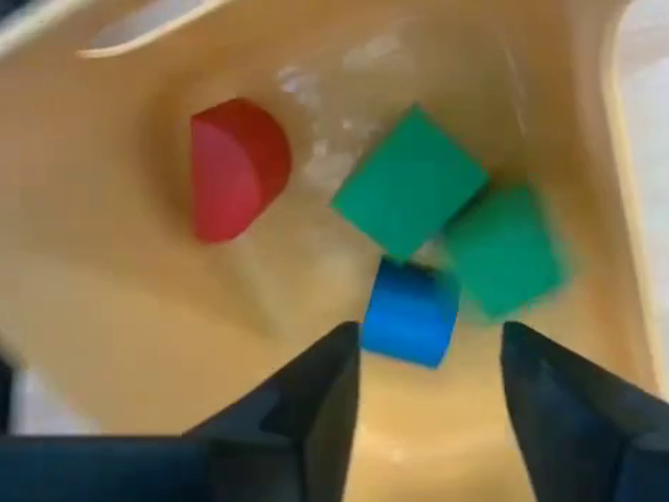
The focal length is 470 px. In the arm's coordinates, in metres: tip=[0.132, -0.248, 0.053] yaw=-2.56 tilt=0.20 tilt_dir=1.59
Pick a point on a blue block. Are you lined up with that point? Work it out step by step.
Blue block: at (411, 313)
Where the gripper would land: (439, 257)
Gap right in the picture ≈ -0.008 m
Gap up in the picture ≈ -0.016 m
Picture right, in the arm's axes = (cos(yaw), sin(yaw)) = (cos(-2.56), sin(-2.56)) = (-0.836, -0.549)
Picture up, in the arm's axes = (-sin(yaw), cos(yaw)) = (0.549, -0.836)
Move = gap right · picture right + gap up · picture up = -0.008 · (-0.836, -0.549) + (-0.016) · (0.549, -0.836) = (-0.002, 0.018) m
New position = tip + move = (0.132, -0.248) + (-0.002, 0.018) = (0.130, -0.230) m
Length of the move = √((-0.002)² + 0.018²) = 0.018 m
Lined up (within 0.02 m)? 0.018 < 0.02, so yes
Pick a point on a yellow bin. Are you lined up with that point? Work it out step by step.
Yellow bin: at (103, 346)
Where the gripper would land: (439, 257)
Gap right in the picture ≈ -0.090 m
Gap up in the picture ≈ -0.011 m
Picture right, in the arm's axes = (cos(yaw), sin(yaw)) = (cos(-2.56), sin(-2.56)) = (-0.836, -0.549)
Picture up, in the arm's axes = (-sin(yaw), cos(yaw)) = (0.549, -0.836)
Move = gap right · picture right + gap up · picture up = -0.090 · (-0.836, -0.549) + (-0.011) · (0.549, -0.836) = (0.069, 0.059) m
New position = tip + move = (0.132, -0.248) + (0.069, 0.059) = (0.201, -0.189) m
Length of the move = √(0.069² + 0.059²) = 0.091 m
Lined up (within 0.02 m)? 0.091 ≥ 0.02, so no
